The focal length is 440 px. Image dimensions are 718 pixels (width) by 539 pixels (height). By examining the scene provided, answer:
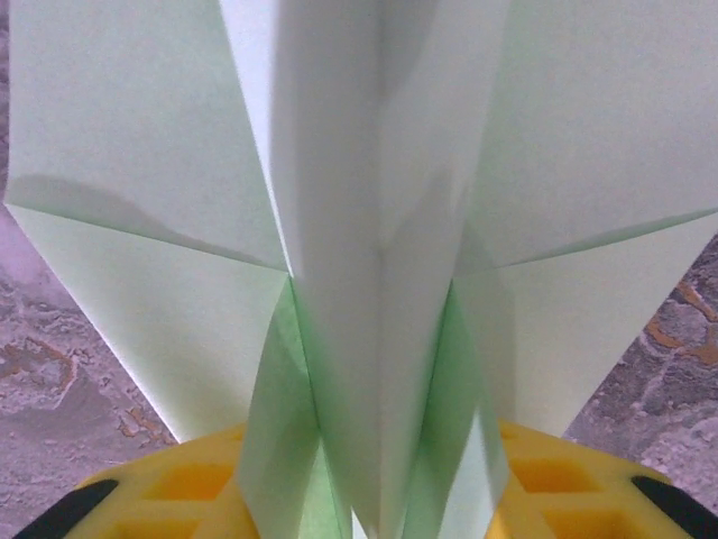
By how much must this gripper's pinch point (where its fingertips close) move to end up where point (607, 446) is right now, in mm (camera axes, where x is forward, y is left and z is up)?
(1, -51, -3)

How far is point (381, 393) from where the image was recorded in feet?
0.25

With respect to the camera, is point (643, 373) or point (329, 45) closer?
point (329, 45)

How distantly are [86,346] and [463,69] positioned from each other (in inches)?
3.56

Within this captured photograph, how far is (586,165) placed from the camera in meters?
0.08

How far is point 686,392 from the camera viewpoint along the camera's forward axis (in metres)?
0.09

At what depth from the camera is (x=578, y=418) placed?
0.305 feet

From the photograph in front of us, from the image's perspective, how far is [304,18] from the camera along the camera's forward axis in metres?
0.07

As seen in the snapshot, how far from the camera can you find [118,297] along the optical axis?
0.09 meters

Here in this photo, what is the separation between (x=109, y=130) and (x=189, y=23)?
2.4 cm

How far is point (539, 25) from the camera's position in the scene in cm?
7.5

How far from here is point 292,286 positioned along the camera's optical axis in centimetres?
8.2

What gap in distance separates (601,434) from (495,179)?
0.197ft

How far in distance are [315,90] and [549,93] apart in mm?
41

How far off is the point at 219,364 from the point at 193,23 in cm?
6.2

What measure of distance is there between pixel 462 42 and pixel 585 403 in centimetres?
7.4

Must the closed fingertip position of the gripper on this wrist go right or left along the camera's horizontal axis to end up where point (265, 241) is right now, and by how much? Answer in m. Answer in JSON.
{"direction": "left", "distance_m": 0.020}

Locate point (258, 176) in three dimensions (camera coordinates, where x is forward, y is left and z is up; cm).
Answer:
(8.0, 1.9, 1.7)

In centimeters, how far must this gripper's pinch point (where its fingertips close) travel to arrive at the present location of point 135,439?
5.1

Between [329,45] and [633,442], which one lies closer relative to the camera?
[329,45]

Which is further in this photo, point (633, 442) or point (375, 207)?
point (633, 442)

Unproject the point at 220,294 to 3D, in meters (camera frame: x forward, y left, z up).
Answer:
(0.084, 0.028, -0.005)

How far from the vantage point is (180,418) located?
0.296 ft

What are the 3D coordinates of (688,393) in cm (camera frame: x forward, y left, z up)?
(9.2, -6.8, -2.6)
